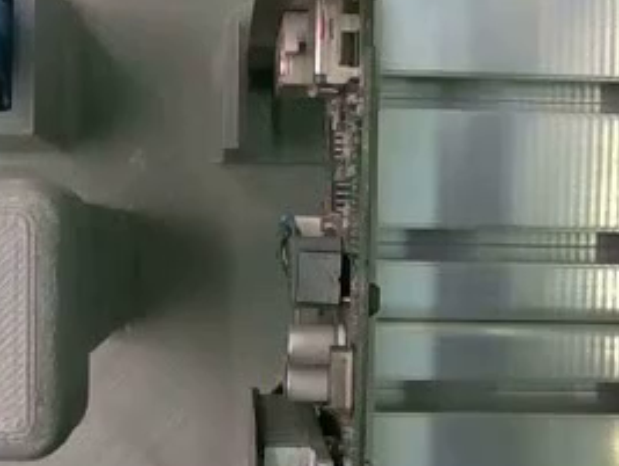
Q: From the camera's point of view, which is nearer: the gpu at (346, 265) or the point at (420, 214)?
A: The gpu at (346, 265) is the nearer one.
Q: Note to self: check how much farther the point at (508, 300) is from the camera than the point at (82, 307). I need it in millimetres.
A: It's 145 millimeters farther away.
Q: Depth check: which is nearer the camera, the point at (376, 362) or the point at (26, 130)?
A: That would be the point at (26, 130).
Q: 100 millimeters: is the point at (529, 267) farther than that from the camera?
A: yep
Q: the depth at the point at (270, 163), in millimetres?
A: Maybe 230 millimeters.
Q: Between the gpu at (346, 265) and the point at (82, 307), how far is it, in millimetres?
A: I'd say 50 millimeters.
